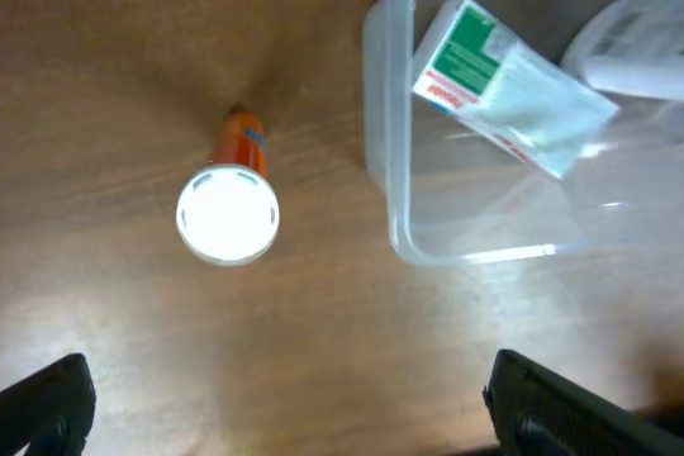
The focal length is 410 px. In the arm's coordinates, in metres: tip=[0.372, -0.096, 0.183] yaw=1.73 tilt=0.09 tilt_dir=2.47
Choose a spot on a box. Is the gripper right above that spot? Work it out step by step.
Box: at (497, 81)
Going straight down, the gripper lands at: (275, 166)
Gap right in the image ≈ 0.122 m
Gap up in the image ≈ 0.057 m
Image right, in the arm's axes = (cos(yaw), sin(yaw)) = (cos(1.73), sin(1.73)) = (-0.159, 0.987)
Image up, in the arm's axes = (-sin(yaw), cos(yaw)) = (-0.987, -0.159)
Move = gap right × image right + gap up × image up = 0.122 × (-0.159, 0.987) + 0.057 × (-0.987, -0.159) = (-0.076, 0.111) m
New position = tip + move = (0.372, -0.096) + (-0.076, 0.111) = (0.296, 0.015) m
Distance to move = √((-0.076)² + 0.111²) = 0.135 m
Lined up (within 0.02 m)? 0.135 ≥ 0.02, so no
